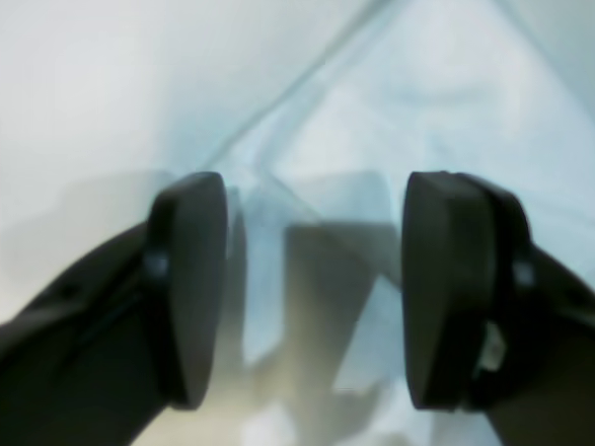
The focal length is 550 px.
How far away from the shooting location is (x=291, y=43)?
14.3 centimetres

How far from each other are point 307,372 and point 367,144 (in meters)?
0.063

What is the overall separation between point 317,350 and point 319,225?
0.111 feet

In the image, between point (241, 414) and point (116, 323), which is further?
point (241, 414)

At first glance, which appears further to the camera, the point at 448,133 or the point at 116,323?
the point at 448,133

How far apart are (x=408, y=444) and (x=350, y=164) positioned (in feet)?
0.260

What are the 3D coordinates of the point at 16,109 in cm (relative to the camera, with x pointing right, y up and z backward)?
(-6.5, 2.6, -13.4)

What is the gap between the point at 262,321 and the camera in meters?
0.147

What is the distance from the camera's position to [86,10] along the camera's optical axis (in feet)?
0.443

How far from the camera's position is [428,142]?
14.8cm

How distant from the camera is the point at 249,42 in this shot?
0.141 metres

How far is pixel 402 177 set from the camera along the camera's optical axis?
5.82 inches

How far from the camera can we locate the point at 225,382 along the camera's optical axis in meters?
0.146

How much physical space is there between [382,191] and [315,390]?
0.057 metres

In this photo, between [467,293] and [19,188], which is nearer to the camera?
[467,293]

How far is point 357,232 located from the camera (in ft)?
0.484

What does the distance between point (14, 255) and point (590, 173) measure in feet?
0.501

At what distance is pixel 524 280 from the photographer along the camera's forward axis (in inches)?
3.19

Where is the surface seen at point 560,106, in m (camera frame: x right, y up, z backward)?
(0.074, 0.033, -0.151)

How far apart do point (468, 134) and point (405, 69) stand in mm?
25

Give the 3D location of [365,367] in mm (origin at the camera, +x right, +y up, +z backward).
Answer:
(19, -40, -149)
